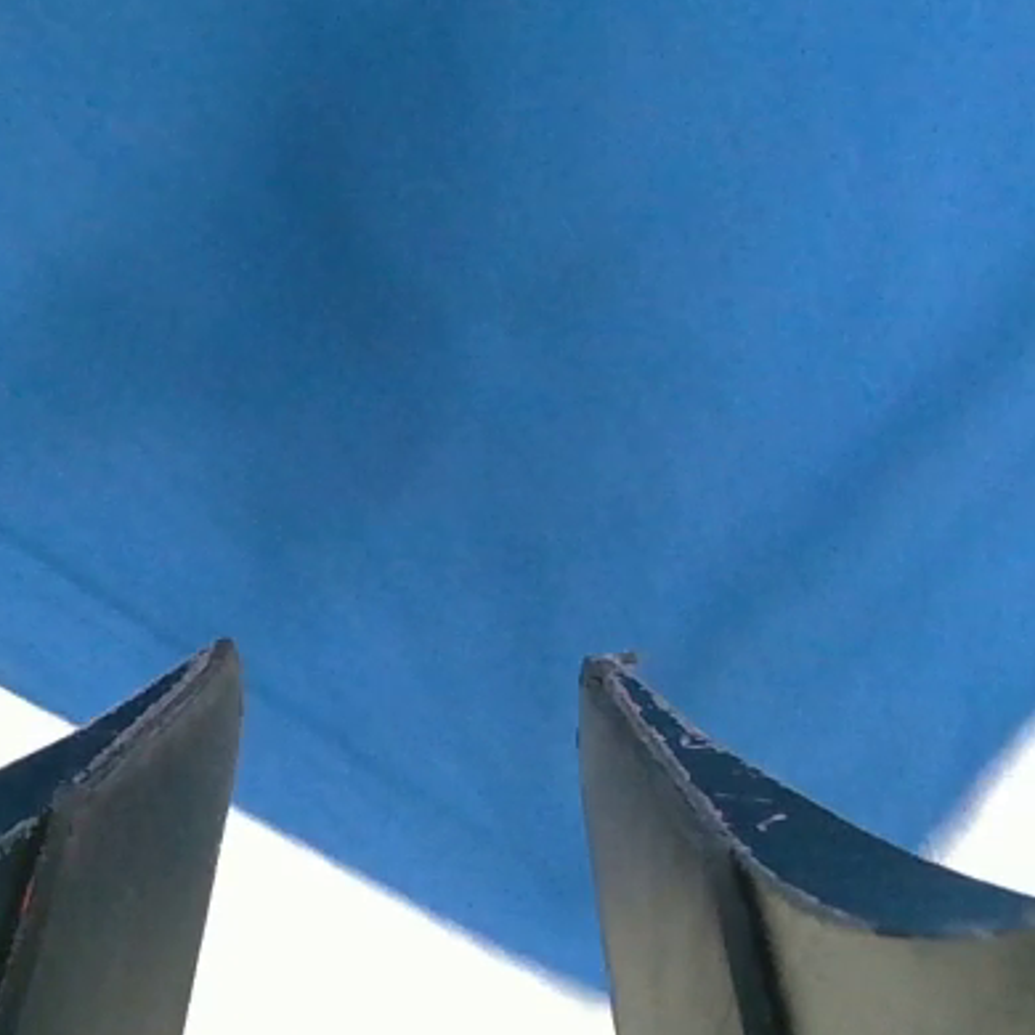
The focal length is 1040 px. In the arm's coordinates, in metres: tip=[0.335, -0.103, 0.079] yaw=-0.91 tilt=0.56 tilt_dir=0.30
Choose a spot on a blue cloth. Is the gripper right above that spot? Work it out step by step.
Blue cloth: at (460, 301)
Going straight down, the gripper lands at: (350, 526)
Error right in the picture ≈ 0.022 m
Error up in the picture ≈ 0.045 m
Picture right, in the arm's axes = (cos(yaw), sin(yaw)) = (cos(-0.91), sin(-0.91)) = (0.614, -0.790)
Picture up, in the arm's axes = (-sin(yaw), cos(yaw)) = (0.790, 0.614)
Move = error right × picture right + error up × picture up = 0.022 × (0.614, -0.790) + 0.045 × (0.790, 0.614) = (0.049, 0.010) m
Target = tip + move = (0.335, -0.103) + (0.049, 0.010) = (0.384, -0.093) m
Distance to move = √(0.049² + 0.010²) = 0.050 m
Lined up (within 0.02 m)? 0.050 ≥ 0.02, so no
